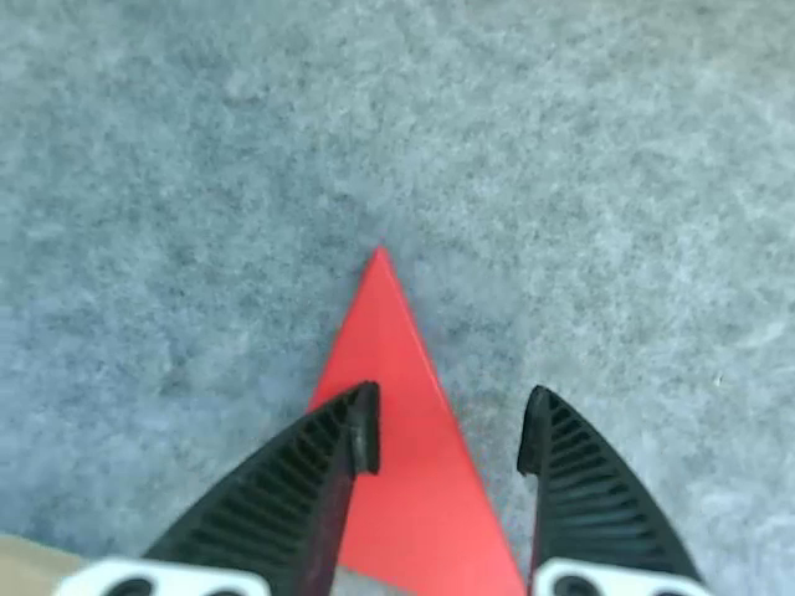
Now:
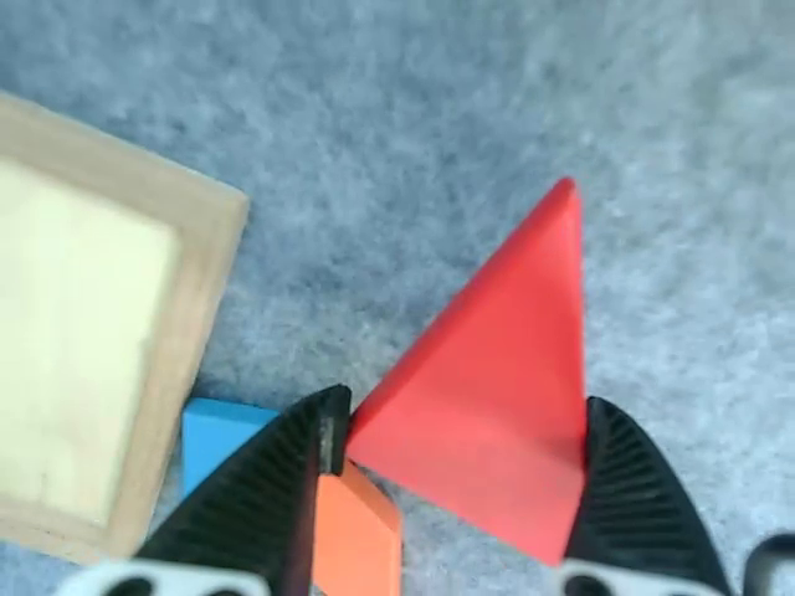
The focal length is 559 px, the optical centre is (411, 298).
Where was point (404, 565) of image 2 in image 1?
out of view
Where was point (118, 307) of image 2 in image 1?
out of view
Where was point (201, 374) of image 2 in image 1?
out of view
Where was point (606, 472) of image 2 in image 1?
on the gripper
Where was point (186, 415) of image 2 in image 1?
out of view
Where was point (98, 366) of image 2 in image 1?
out of view
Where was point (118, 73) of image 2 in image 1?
[148, 519]
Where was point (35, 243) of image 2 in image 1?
out of view
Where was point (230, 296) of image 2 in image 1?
out of view
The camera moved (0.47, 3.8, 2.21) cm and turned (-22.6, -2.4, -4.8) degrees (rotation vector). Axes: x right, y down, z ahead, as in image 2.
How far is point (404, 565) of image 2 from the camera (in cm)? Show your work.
Match in image 1: out of view, so can't triangulate
Depth by eye ≈ 16.5 cm
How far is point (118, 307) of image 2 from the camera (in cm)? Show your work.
Match in image 1: out of view, so can't triangulate
Depth by eye ≈ 13.3 cm
